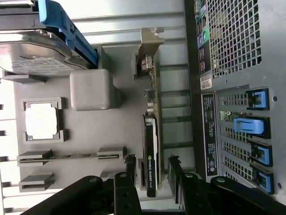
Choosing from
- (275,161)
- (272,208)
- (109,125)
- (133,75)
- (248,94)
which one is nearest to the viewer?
(272,208)

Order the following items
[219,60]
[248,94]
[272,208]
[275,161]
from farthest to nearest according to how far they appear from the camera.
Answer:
1. [219,60]
2. [248,94]
3. [275,161]
4. [272,208]

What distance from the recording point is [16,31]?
0.11 m

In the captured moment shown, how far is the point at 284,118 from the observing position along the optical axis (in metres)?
0.11

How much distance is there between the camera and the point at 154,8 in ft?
0.86

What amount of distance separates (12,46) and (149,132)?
0.455 ft

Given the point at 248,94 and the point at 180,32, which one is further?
the point at 180,32

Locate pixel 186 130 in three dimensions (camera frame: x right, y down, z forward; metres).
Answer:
(0.068, 0.031, 0.271)

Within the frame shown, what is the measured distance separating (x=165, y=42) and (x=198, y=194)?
231mm

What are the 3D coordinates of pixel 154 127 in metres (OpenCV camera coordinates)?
(0.013, 0.019, 0.189)

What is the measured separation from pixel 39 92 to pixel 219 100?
10.24 inches

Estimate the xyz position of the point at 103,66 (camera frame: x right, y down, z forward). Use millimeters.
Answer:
(-51, -56, 229)

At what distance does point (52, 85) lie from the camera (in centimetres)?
25.9

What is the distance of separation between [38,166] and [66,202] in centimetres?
22.4

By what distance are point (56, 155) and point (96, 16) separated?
215 mm

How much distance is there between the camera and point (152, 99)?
196 millimetres

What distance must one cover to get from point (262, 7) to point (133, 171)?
14.4 cm

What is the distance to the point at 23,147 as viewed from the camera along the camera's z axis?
0.850 feet

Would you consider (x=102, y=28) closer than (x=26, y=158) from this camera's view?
No

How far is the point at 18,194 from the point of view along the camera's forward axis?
0.27 metres

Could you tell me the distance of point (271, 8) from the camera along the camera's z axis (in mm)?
114

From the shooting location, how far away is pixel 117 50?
0.862 feet

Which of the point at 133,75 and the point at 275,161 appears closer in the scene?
the point at 275,161
